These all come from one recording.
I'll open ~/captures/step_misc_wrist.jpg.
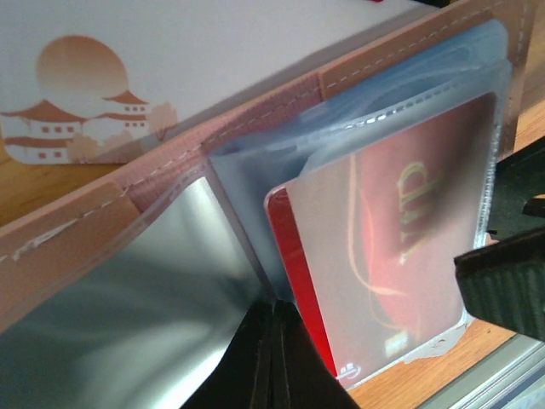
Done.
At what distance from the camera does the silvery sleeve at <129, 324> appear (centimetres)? 7.3 cm
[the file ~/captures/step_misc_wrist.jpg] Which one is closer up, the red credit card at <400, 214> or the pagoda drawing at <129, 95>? the pagoda drawing
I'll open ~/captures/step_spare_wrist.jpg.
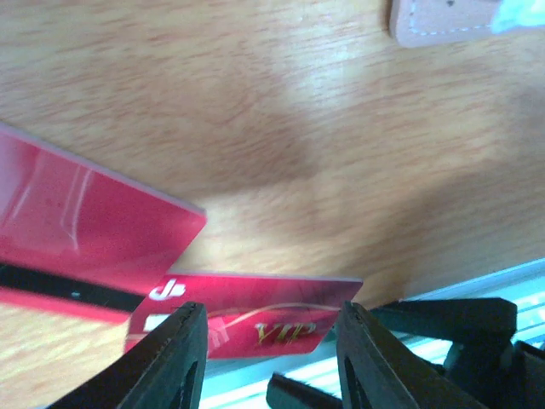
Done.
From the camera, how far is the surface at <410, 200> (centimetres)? 11.1 cm
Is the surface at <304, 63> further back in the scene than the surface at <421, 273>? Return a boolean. false
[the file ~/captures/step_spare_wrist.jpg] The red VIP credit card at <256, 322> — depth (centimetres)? 13.3 cm
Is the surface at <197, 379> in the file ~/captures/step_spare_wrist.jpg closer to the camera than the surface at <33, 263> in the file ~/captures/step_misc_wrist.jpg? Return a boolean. false
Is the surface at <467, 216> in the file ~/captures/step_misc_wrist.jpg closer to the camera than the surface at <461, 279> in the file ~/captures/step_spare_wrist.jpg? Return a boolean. true
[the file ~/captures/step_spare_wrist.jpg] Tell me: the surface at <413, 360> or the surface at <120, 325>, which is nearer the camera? the surface at <413, 360>
